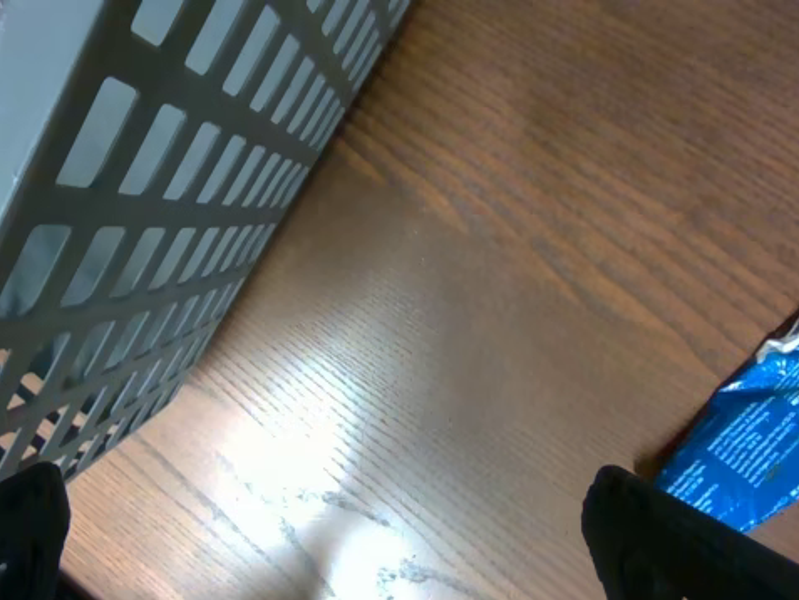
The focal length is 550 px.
Laterally, the blue packet lies away from the gripper tips by 0.229 meters right.
The forward offset of the blue packet from the gripper's fingertips along the approach axis is 0.145 meters.
